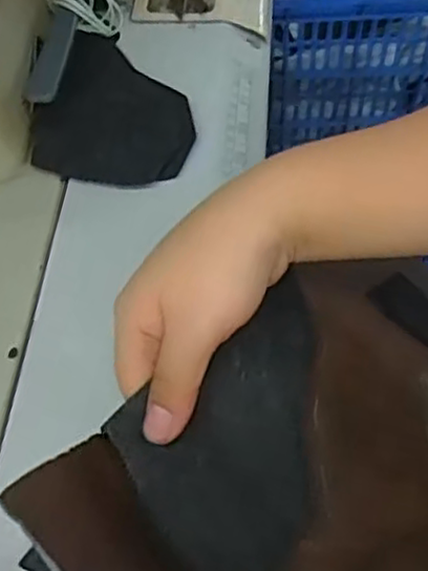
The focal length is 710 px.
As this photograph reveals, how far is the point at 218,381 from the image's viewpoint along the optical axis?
34.4 cm

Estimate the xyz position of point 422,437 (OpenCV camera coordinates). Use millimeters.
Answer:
(104, 74, 374)

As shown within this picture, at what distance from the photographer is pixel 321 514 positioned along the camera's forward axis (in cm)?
33.8

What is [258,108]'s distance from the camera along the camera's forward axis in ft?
1.620

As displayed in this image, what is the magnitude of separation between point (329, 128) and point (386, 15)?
197mm

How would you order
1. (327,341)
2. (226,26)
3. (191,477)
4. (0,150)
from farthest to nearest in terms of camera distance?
(226,26) → (0,150) → (327,341) → (191,477)

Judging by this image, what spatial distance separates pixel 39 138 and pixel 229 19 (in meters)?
0.167

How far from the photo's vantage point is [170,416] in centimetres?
32.5

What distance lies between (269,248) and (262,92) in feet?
0.716

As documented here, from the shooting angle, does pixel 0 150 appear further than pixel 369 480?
Yes

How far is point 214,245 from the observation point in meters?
0.315

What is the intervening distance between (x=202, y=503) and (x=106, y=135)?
0.240 m

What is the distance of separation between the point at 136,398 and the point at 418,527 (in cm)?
14.2

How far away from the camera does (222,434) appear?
0.339 m

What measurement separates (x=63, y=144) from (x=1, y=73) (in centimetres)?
6.5

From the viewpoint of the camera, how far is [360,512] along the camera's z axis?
1.126 feet

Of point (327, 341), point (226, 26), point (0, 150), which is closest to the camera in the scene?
point (327, 341)

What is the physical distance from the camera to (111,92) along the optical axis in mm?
476

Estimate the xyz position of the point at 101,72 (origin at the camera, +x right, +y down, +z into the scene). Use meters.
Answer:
(-0.080, -0.149, 0.486)

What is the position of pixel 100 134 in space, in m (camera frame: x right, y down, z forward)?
(-0.075, -0.099, 0.458)

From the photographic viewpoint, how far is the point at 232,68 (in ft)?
1.621

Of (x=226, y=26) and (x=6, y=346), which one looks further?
(x=226, y=26)

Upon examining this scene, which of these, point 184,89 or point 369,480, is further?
point 184,89
